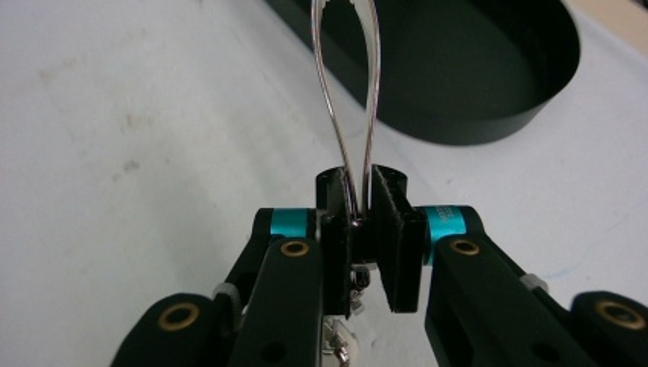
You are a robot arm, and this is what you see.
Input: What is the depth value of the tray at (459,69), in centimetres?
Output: 23.0 centimetres
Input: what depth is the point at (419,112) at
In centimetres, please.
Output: 18.2 centimetres
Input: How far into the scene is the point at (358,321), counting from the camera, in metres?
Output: 0.161 metres
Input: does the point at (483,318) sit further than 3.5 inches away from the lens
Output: no
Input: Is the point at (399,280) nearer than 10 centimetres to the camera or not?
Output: yes
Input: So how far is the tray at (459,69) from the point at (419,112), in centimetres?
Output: 7.5 centimetres
